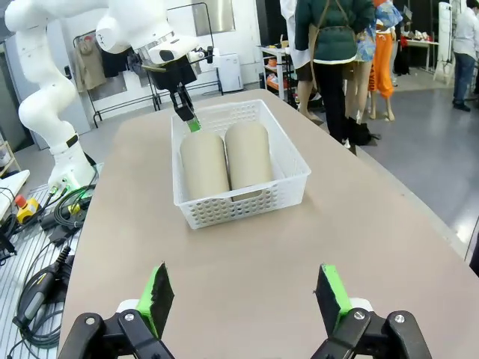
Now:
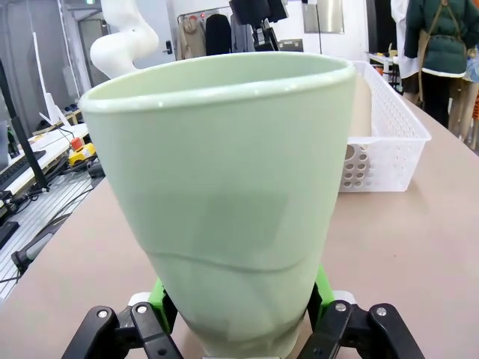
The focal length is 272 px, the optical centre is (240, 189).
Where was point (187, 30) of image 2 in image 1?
[83, 52]
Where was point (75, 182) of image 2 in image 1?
[31, 238]
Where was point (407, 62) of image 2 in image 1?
[299, 54]
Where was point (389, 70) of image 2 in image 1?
[282, 61]
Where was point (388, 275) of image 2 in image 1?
[297, 262]
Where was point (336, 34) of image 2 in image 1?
[227, 31]
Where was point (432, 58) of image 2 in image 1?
[322, 50]
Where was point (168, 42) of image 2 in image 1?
[66, 67]
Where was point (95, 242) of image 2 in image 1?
[106, 290]
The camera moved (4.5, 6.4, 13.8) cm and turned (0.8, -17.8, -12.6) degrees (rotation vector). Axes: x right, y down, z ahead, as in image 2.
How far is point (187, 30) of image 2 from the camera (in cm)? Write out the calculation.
In image 1: (83, 52)
Lens distortion: too large to triangulate
Depth by eye ≈ 327.6 cm
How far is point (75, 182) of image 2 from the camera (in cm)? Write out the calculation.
In image 1: (31, 238)
Lens distortion: too large to triangulate
Depth by eye ≈ 73.1 cm
